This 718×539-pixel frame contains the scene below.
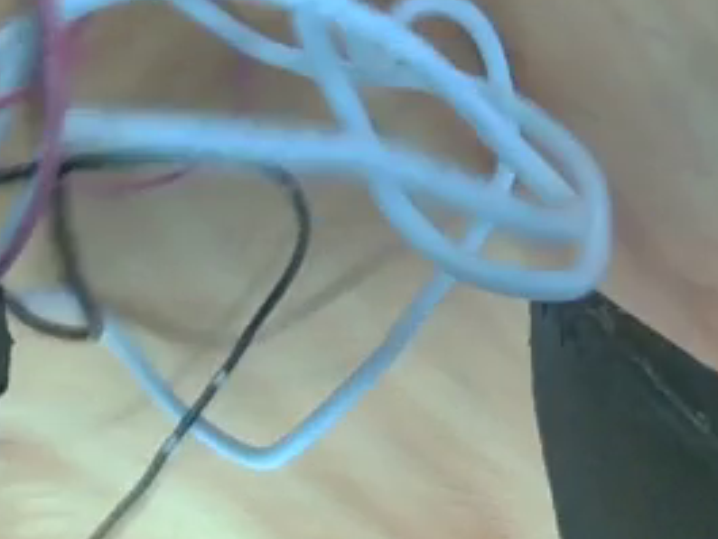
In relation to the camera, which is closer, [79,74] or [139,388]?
[79,74]

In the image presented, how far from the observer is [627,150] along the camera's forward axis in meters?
0.160

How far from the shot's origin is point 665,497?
103 millimetres

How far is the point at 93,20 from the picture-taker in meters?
0.144

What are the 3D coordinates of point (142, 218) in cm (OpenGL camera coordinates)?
(-3.1, 0.7, -16.3)

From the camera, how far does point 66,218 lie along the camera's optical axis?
16.2 centimetres

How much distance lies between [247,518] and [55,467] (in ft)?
0.110

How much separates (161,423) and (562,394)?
0.233 ft

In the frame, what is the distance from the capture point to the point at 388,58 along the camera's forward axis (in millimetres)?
144

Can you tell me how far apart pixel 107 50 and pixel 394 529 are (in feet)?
0.328

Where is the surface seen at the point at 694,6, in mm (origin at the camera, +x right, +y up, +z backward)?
(43, 34, -147)

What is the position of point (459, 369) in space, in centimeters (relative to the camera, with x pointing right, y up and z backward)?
(1.5, -1.5, -18.3)

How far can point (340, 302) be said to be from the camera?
0.174 metres

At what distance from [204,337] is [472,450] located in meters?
0.049

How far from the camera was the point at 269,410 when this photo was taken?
0.612ft

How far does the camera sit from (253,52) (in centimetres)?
14.7

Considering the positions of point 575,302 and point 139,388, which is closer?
point 575,302

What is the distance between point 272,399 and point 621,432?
79mm

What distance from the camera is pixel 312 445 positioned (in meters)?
0.191

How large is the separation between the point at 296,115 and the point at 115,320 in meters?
0.045
